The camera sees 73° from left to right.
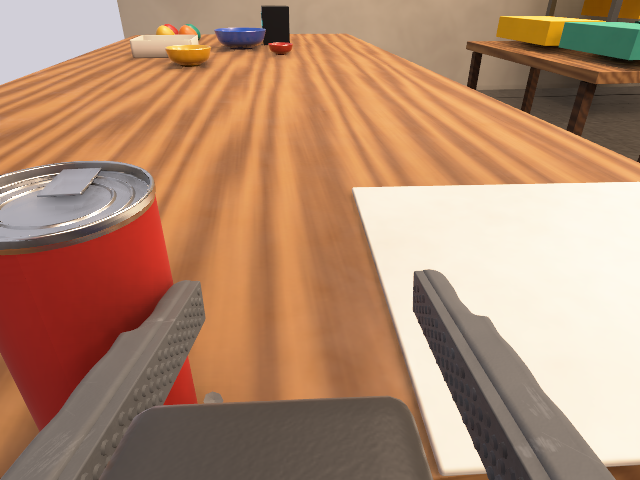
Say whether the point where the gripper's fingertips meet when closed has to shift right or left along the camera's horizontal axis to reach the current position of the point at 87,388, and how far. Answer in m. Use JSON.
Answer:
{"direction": "left", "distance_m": 0.051}

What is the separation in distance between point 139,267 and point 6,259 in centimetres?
3.5

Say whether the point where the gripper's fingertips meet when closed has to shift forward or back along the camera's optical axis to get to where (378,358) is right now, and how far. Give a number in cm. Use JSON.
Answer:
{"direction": "forward", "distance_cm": 7.2}

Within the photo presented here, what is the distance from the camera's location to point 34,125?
0.649 metres

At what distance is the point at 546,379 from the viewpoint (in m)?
0.221

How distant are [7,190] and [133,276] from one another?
2.29 inches

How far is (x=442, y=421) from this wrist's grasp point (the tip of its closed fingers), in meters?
0.093

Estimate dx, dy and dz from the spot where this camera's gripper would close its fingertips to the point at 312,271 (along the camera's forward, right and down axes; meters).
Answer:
(0.146, -0.001, 0.002)

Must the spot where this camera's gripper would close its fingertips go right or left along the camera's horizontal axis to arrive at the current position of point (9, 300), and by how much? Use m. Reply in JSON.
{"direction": "left", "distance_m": 0.084}

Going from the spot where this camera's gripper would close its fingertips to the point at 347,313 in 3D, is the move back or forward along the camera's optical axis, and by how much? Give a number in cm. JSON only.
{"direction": "forward", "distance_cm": 10.6}

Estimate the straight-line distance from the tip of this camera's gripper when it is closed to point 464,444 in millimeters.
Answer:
98

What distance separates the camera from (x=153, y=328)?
0.129m

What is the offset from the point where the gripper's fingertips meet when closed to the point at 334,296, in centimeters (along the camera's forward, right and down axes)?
(12.1, 1.4, 1.6)

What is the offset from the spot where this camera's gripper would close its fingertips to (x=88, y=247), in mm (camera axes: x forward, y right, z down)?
(-45, -61, -19)

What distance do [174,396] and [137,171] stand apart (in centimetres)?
8.9

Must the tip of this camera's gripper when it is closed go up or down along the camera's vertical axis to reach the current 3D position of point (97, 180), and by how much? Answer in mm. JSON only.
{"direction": "up", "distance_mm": 43}

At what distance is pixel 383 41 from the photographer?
4.313 meters

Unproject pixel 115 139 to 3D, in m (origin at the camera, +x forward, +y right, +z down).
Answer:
(0.590, -0.280, -0.138)

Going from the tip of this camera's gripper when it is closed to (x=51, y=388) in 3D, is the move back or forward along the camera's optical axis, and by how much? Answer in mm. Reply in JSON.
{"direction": "back", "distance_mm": 26}

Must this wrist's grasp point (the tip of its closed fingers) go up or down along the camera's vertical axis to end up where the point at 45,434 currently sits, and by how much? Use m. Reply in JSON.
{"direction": "down", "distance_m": 0.019}
